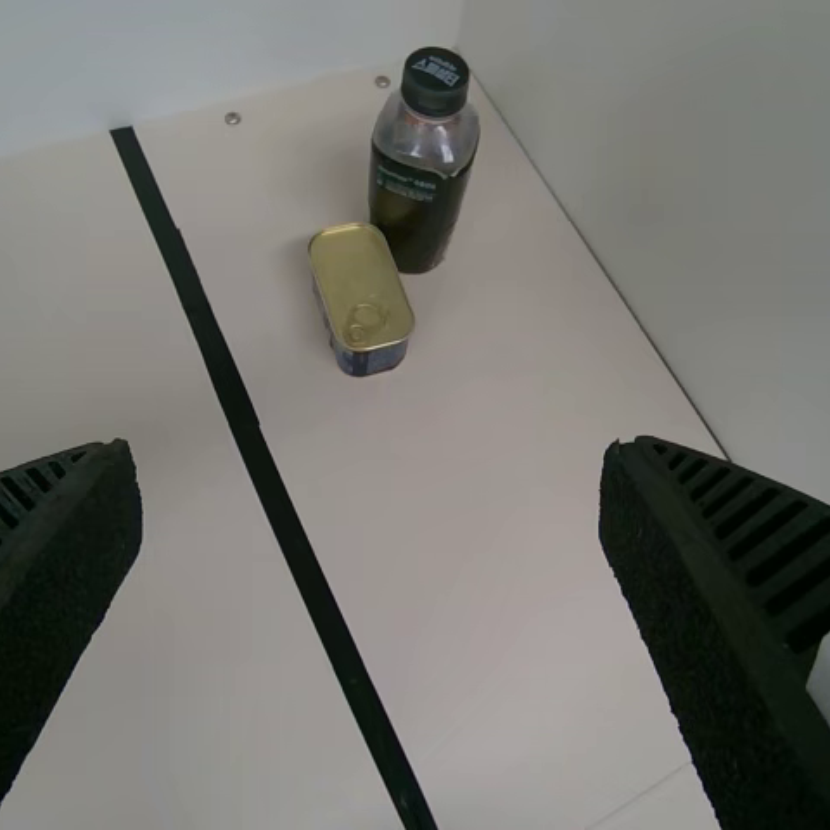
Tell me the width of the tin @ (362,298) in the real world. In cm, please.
6
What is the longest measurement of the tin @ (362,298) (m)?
0.11
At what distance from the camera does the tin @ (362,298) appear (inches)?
18
